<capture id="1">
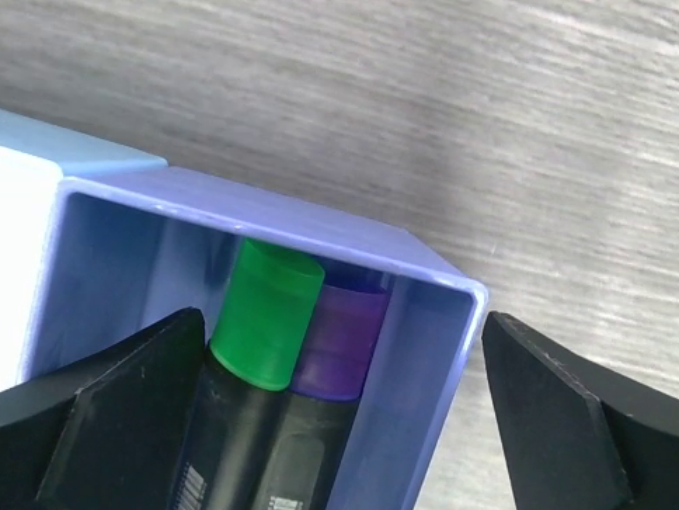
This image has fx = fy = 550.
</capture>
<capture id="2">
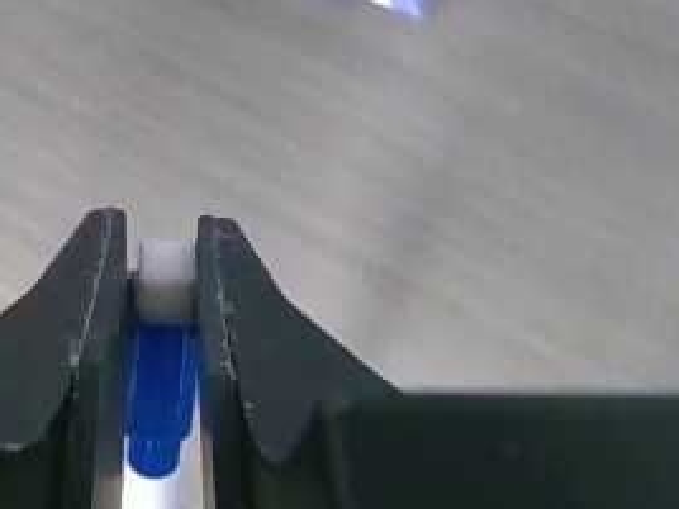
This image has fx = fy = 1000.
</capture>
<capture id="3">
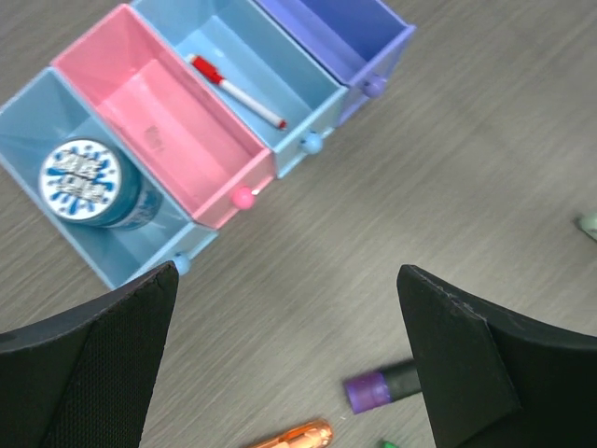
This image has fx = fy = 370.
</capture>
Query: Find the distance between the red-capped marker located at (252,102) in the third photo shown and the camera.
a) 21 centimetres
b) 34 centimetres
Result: b
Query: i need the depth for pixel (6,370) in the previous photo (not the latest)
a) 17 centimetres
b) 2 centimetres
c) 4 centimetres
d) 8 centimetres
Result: d
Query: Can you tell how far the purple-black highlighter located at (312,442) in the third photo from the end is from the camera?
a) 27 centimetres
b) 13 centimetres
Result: b
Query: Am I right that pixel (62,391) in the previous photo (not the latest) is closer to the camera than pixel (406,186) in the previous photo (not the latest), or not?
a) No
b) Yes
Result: b
